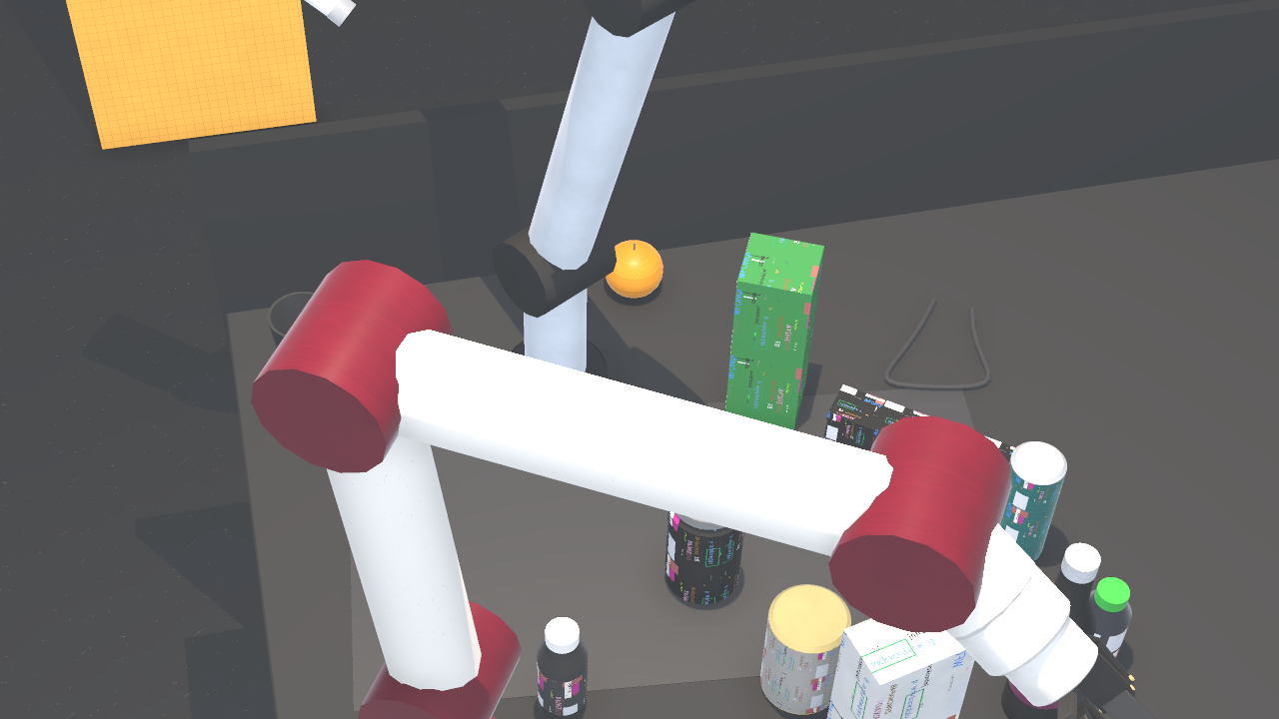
1. From where this photo was taken, how far away is the can at pixel (802, 648)? A rough figure will do. Spell it out.
Five feet
2. From where this photo was taken, how far away is the bottle at pixel (562, 671)? A rough figure will do. Spell it out.
Five feet
3. From where this photo was taken, how far away is the box at pixel (772, 329)? A rough figure will do. Spell it out.
Six feet
4. From where this photo was taken, how far away is pixel (901, 349)? A rough figure will do. Spell it out.
Seven feet
